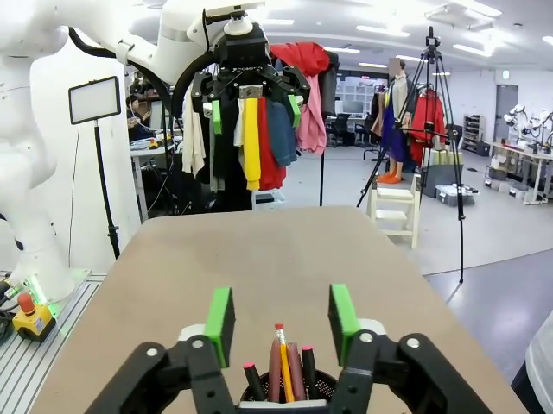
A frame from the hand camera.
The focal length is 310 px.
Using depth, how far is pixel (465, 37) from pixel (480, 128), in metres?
2.108 metres.

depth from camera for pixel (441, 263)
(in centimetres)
233.0 centimetres.

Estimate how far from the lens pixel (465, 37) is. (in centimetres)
439.2 centimetres.

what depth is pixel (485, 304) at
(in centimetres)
178.2 centimetres.

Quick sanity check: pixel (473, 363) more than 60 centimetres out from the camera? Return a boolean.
False

